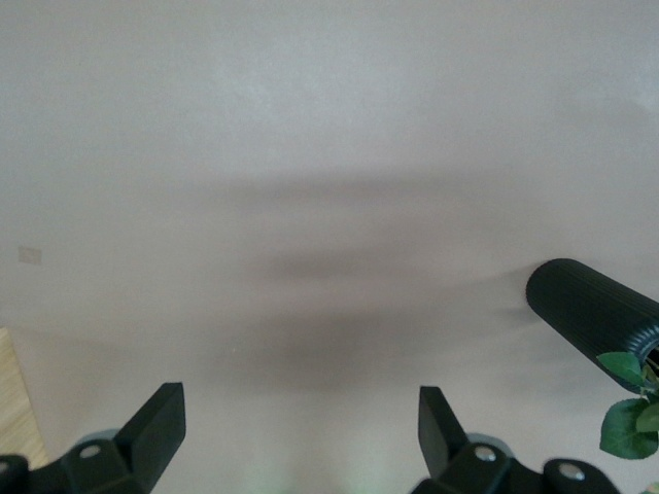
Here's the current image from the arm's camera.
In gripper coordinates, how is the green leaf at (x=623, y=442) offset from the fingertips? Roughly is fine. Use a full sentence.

In gripper coordinates, the offset from the fingertips to the green leaf at (x=623, y=442) is 27 cm to the right, 13 cm down and 17 cm forward.

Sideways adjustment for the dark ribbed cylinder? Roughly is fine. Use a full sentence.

The lateral offset of the dark ribbed cylinder from the gripper fingertips is 31 cm to the right.

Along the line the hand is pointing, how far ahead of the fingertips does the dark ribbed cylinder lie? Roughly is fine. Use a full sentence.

Along the tool axis, the dark ribbed cylinder sits beyond the tool tip by 26 cm.

